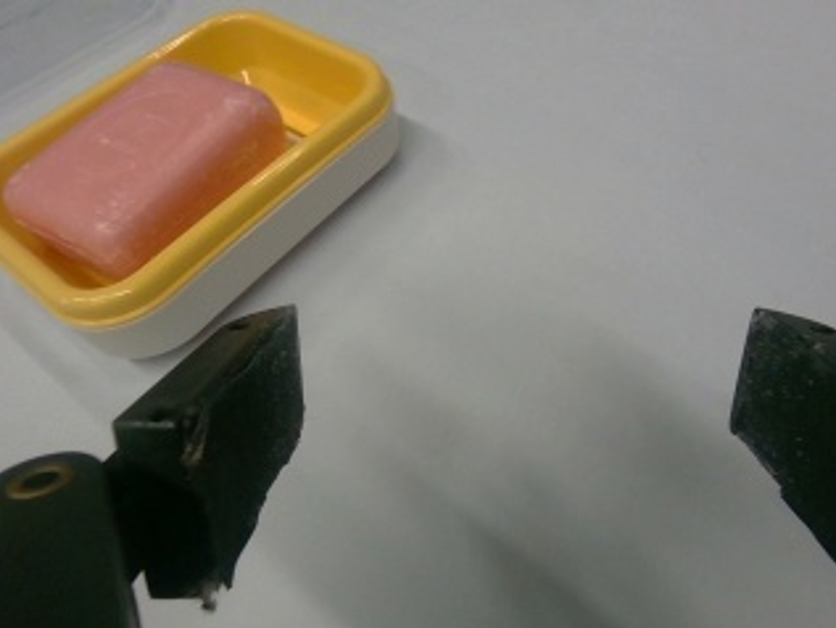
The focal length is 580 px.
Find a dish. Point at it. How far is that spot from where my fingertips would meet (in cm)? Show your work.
Where the fingertips would meet: at (506, 349), depth ≈ 11.2 cm
Dish: at (96, 307), depth ≈ 15.1 cm
Forward = object depth - fingertip depth = 15.1 - 11.2 = 3.9 cm
Right of the fingertips ≈ -10.6 cm
Down from the fingertips ≈ -0.9 cm
Straight-line distance = √(forward² + right² + down²) = √(3.9² + (-10.6)² + (-0.9)²) = 11.3 cm
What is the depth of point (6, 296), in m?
0.200
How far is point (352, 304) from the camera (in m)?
0.191
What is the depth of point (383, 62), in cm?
26.4
